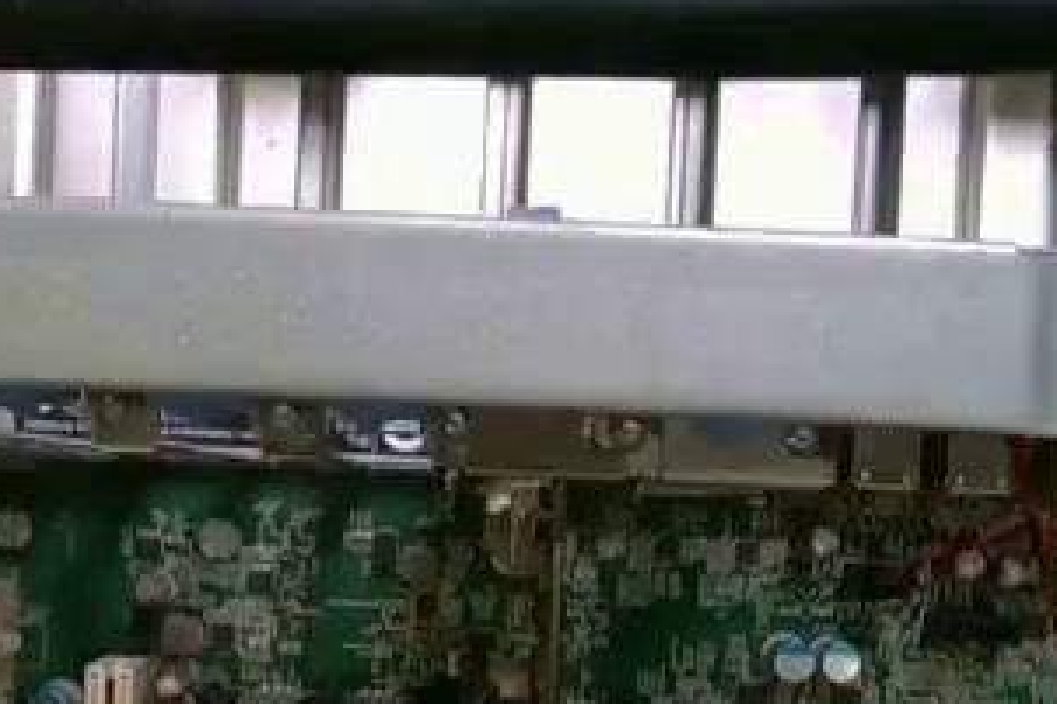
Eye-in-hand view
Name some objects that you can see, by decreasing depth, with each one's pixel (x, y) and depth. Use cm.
- blue capacitor: [789, 660], 26.6 cm
- blue capacitor: [841, 663], 26.4 cm

